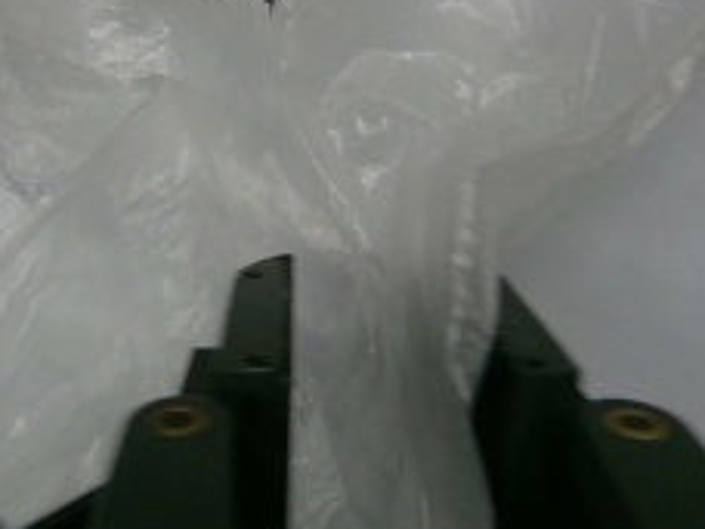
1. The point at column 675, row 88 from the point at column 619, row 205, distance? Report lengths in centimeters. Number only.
3.0
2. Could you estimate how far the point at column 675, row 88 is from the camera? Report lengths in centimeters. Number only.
15.0
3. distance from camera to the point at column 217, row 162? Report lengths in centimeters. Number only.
16.0
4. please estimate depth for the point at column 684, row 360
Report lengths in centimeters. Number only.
14.2
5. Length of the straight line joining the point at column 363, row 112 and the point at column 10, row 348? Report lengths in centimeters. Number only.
9.7
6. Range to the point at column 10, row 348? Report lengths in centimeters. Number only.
14.9
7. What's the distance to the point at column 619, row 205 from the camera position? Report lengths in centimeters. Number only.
14.5
